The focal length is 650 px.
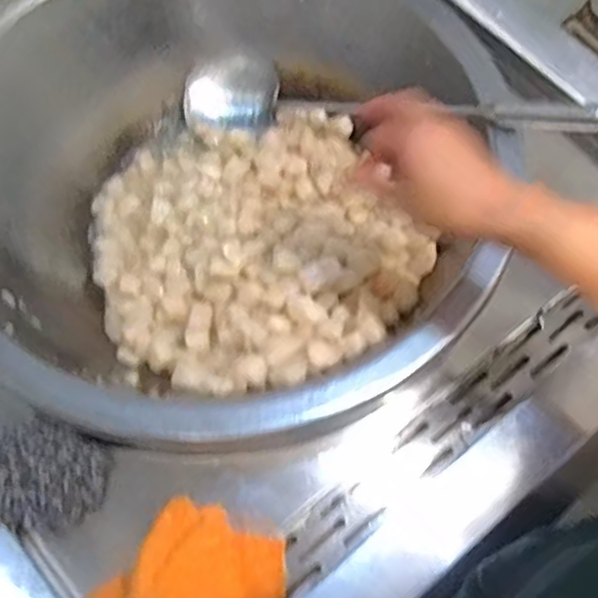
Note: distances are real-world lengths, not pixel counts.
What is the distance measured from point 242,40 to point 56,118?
235 mm

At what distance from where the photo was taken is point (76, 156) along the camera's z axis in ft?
2.575

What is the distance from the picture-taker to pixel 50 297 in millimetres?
683

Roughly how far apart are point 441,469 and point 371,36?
0.465 meters

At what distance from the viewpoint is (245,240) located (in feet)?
2.467

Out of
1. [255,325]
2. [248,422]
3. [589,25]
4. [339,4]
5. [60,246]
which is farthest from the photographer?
[589,25]

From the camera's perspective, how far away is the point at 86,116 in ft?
2.625

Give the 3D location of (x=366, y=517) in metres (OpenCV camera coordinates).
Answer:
(0.060, 0.193, 0.549)

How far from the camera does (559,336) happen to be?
2.028 ft

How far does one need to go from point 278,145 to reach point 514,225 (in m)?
0.423

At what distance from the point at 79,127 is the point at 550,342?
568 millimetres

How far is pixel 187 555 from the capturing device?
49.9 centimetres

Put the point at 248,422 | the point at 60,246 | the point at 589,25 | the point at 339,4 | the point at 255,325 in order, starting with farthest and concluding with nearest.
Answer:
the point at 589,25, the point at 339,4, the point at 60,246, the point at 255,325, the point at 248,422

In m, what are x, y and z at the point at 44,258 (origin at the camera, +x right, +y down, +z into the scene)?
(-0.256, -0.036, 0.705)

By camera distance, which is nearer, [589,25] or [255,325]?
[255,325]

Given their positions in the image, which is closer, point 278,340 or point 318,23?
point 278,340

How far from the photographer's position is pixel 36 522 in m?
0.534

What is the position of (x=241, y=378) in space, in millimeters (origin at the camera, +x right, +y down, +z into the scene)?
(-53, 76, 606)

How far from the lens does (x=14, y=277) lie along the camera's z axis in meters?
0.669

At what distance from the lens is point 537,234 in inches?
16.75

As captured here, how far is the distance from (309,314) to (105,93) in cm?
38.2

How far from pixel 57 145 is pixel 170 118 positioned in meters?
0.140

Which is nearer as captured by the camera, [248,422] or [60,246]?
[248,422]
